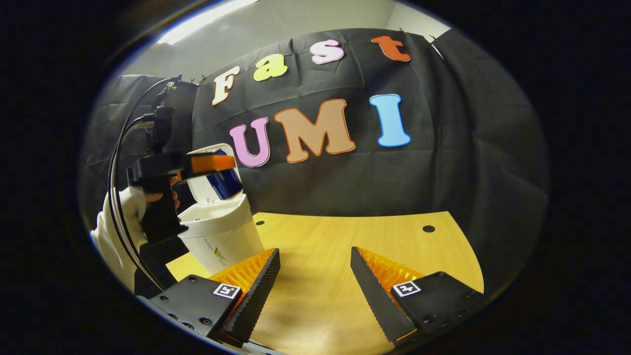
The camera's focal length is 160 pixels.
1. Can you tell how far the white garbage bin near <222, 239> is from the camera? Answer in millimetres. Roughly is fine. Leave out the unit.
288
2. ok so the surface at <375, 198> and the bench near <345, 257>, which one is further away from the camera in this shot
surface at <375, 198>
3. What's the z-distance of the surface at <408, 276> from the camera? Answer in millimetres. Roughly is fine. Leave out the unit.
83
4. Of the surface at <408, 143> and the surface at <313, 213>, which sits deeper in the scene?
surface at <313, 213>
